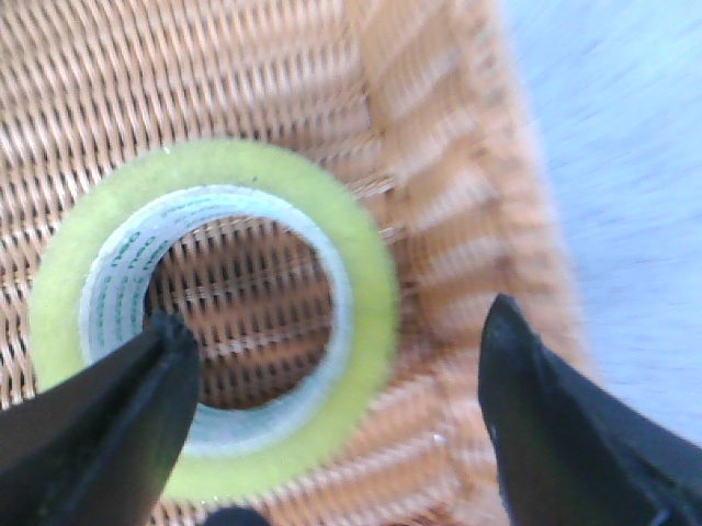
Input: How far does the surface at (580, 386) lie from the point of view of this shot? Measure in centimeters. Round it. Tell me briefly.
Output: The z-distance from the camera to the surface at (580, 386) is 9cm.
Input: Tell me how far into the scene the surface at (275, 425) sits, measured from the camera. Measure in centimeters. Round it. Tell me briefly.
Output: The estimated depth of the surface at (275, 425) from the camera is 18cm.
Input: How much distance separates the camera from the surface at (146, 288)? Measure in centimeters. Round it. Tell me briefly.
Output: The range from the camera to the surface at (146, 288) is 21cm.
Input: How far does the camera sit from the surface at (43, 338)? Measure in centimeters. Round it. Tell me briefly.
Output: The surface at (43, 338) has a depth from the camera of 17cm.
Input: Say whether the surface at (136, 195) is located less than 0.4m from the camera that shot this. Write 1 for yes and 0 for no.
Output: 1
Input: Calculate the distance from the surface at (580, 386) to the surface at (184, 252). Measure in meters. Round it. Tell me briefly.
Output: The distance from the surface at (580, 386) to the surface at (184, 252) is 0.17m.
